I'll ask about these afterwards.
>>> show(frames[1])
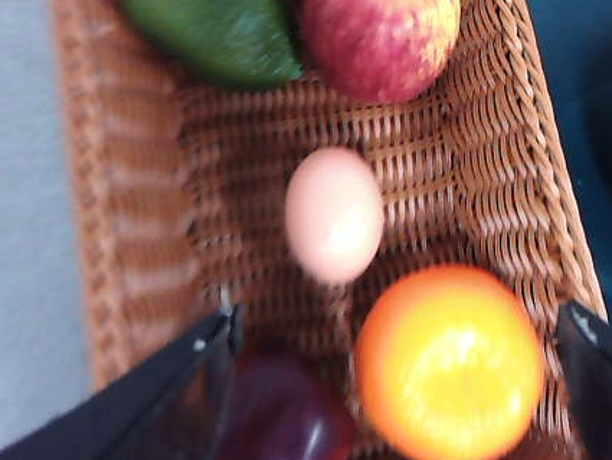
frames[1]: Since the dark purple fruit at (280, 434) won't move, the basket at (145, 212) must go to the right in the image to meet it.
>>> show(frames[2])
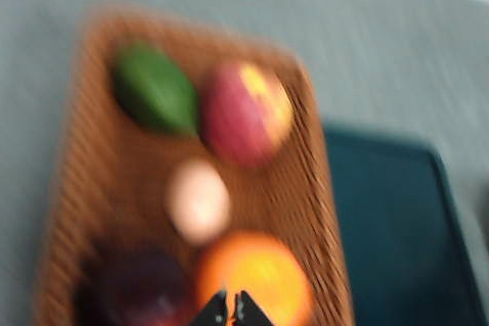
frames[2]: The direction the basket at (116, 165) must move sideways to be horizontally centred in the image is right.
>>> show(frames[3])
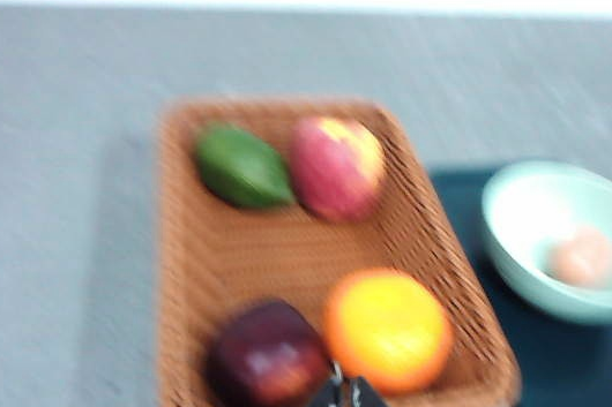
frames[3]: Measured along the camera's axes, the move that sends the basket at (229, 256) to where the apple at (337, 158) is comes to 8.3 centimetres to the right, 7.2 centimetres up and 1.3 centimetres back.
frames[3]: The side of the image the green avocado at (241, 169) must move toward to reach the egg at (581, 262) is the right.
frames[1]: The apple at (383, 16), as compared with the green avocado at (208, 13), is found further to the right in the image.
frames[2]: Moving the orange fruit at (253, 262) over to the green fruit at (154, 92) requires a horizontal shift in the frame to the left.
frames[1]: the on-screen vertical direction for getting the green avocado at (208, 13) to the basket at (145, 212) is down
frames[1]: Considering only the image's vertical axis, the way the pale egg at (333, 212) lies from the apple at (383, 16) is down.
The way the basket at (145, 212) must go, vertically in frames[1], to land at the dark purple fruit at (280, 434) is down.
